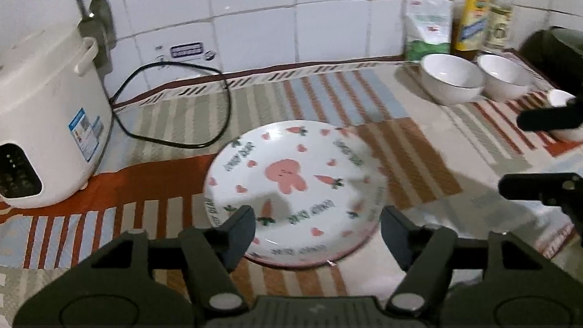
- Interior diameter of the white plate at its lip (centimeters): 18.7
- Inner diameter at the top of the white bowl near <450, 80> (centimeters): 11.2
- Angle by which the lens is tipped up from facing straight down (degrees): 43
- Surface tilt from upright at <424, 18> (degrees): 30
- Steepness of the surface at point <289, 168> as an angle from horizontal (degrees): 1
